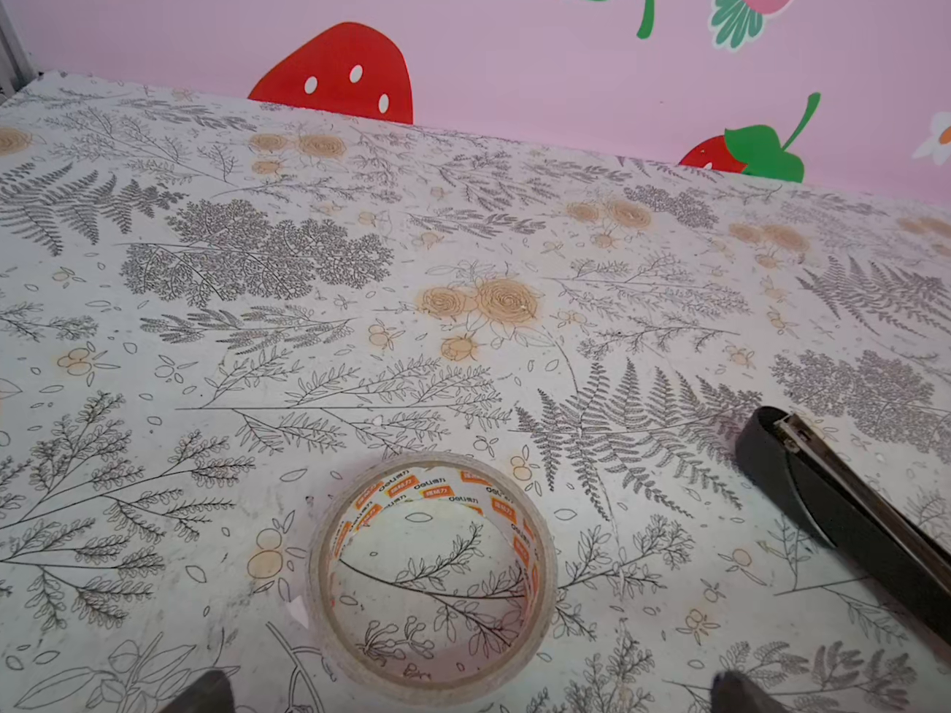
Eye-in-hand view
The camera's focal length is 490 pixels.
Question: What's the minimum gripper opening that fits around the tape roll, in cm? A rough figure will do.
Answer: 9 cm

